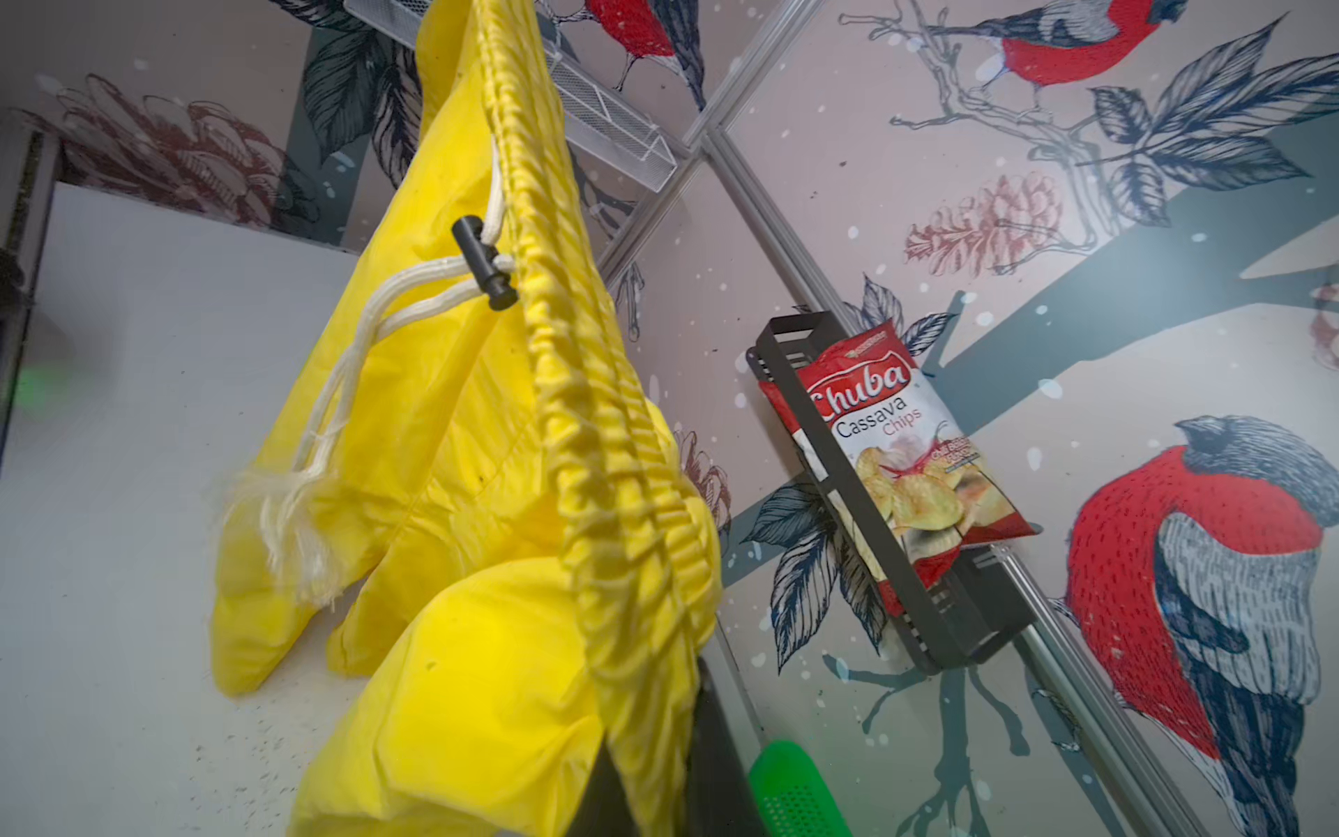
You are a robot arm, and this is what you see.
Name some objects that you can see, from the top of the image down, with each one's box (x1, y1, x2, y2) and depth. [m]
- white wire rack: [345, 0, 678, 192], 0.698 m
- black plastic basket: [747, 312, 1034, 674], 0.505 m
- red chips bag: [760, 323, 1034, 616], 0.506 m
- green perforated plastic object: [749, 741, 852, 837], 0.594 m

